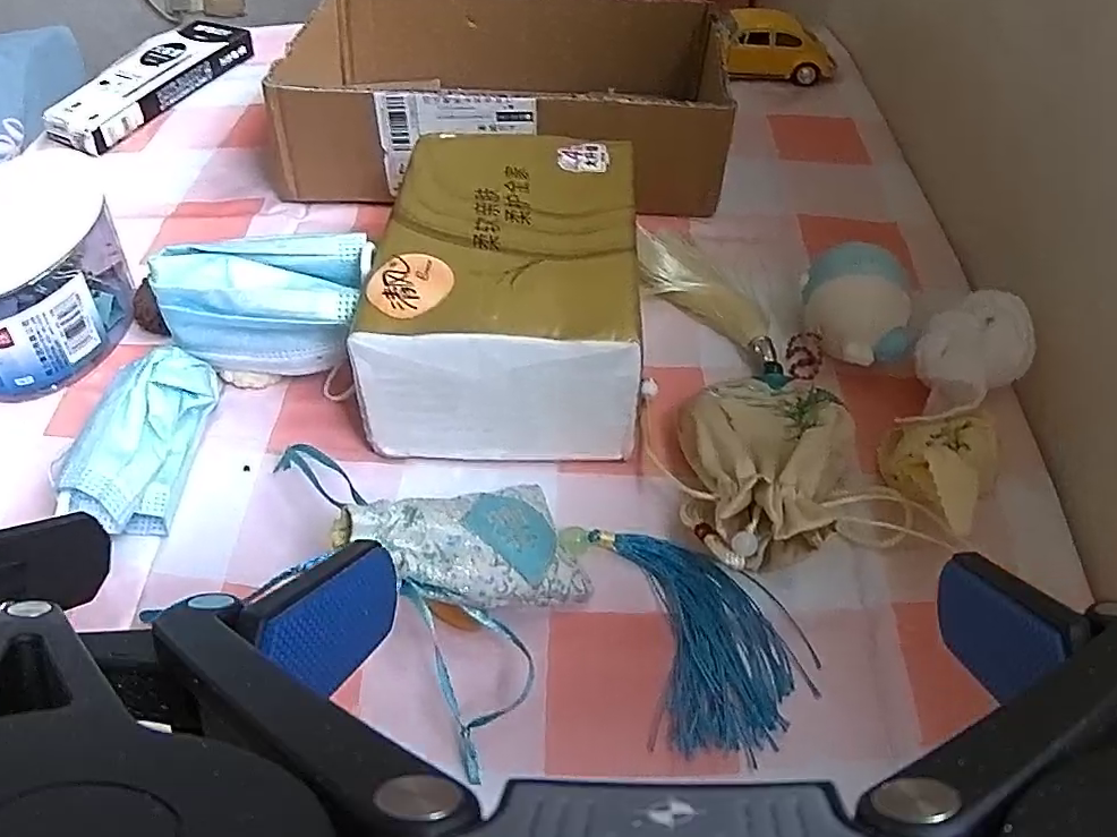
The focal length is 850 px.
Which object would measure longer with a ruler, the gold tissue pack or the blue-white toy?
A: the blue-white toy
B: the gold tissue pack
B
Ignoring horizontal offset, is the open cardboard box at (x=501, y=120) down or up from the cream drawstring pouch at (x=773, y=471) in the frame?
A: down
B: up
B
right or left: where does the small yellow pouch at (x=943, y=466) have to go to get to the open cardboard box at (x=501, y=120)?
A: right
B: left
B
Taking the blue-white toy as reference, does the gold tissue pack lie to the right or left of it in the picture?
A: right
B: left
B
With respect to the camera, is the open cardboard box at (x=501, y=120) moved farther or closer when it's brought to the tassel?
A: farther
B: closer
B
Imagine someone sliding the open cardboard box at (x=501, y=120) over to the yellow toy car. Right or left, in the image?
A: left
B: right
B
which direction in depth does the yellow toy car travel to get to the blue-white toy: farther from the camera or closer to it?
A: farther
B: closer
B
Compared to the cream drawstring pouch at (x=773, y=471), does the open cardboard box at (x=501, y=120) lie to the left or the right in this wrist-camera image?
A: right
B: left
B
